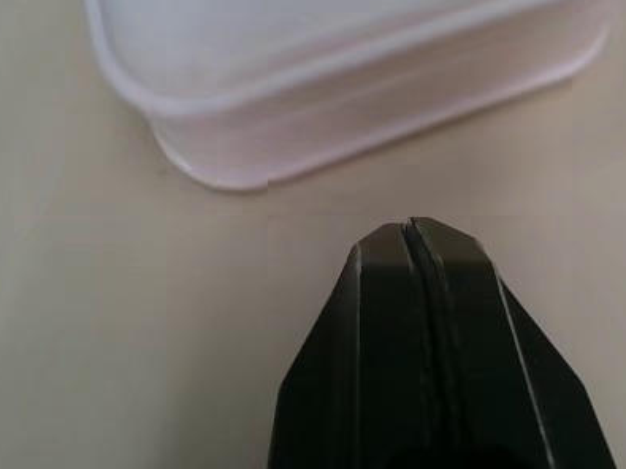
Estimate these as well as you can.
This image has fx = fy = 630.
In this image, is point (377,271) over 100 mm away from the camera? no
Which of the two, point (449,84) or point (447,362), is further from the camera? point (449,84)
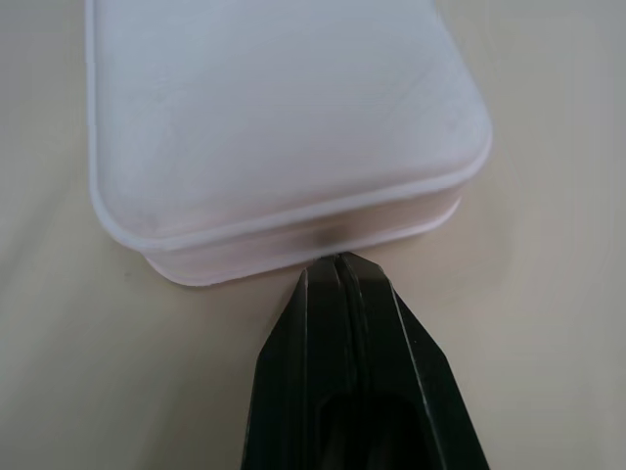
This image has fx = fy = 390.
In this image, is point (403,262) over 200 mm away from the camera? no
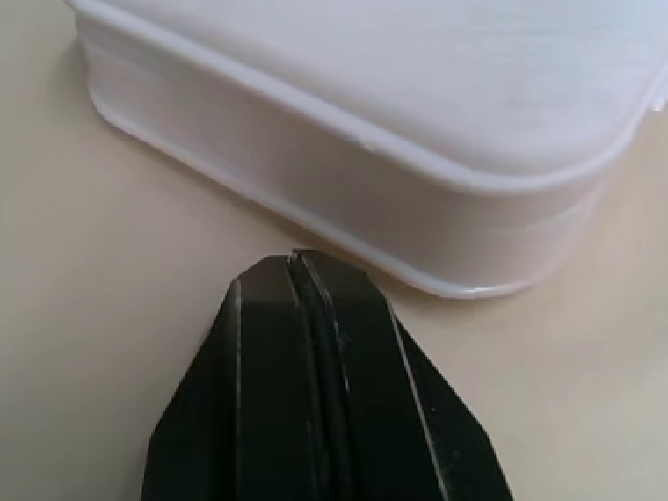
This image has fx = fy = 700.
In this image, is point (190,377) over 200 mm away from the camera? no
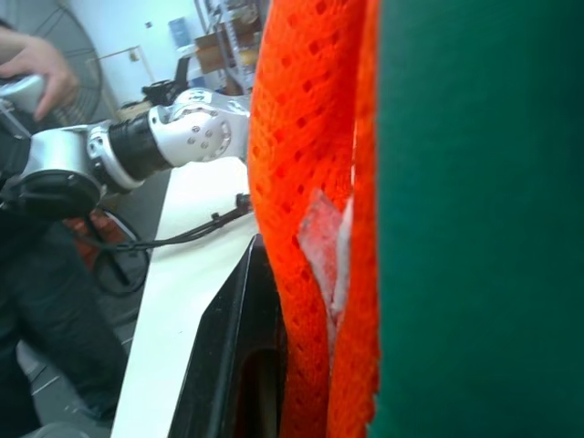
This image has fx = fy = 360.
In this image, is point (104,335) over 600 mm away from the camera? yes
